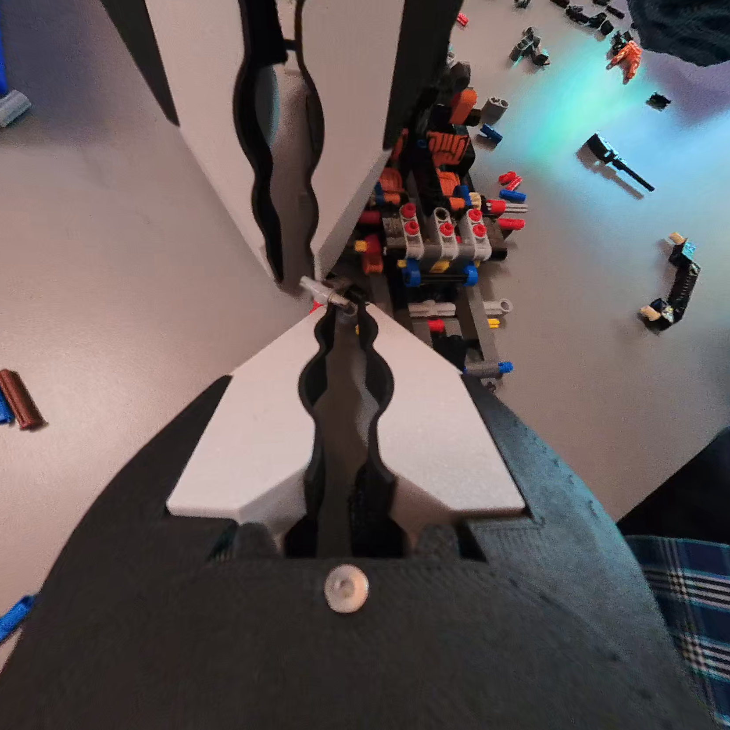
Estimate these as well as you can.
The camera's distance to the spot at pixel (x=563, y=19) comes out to 29.5 centimetres.
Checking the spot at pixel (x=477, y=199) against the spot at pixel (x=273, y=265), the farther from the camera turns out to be the spot at pixel (x=477, y=199).
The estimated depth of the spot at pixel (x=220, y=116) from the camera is 9.8 centimetres.
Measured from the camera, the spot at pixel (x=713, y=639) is 13.4 centimetres away.
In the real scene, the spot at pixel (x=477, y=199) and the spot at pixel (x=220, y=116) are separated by 11.8 centimetres, point to point.
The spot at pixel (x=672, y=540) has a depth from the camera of 15.4 centimetres.
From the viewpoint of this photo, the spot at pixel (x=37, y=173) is 14.2 centimetres away.
